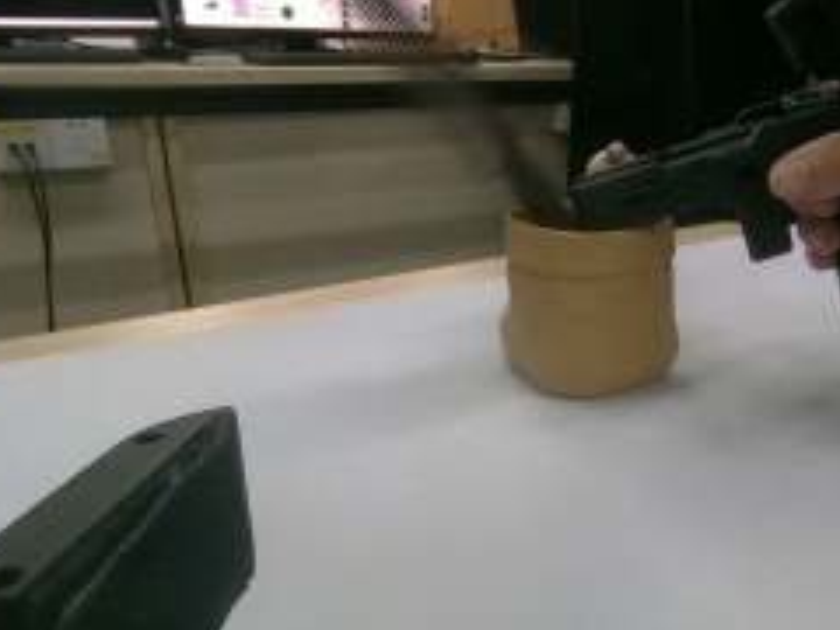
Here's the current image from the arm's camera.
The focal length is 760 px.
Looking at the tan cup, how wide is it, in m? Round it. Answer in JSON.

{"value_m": 0.08}

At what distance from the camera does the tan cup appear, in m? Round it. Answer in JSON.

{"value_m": 0.33}

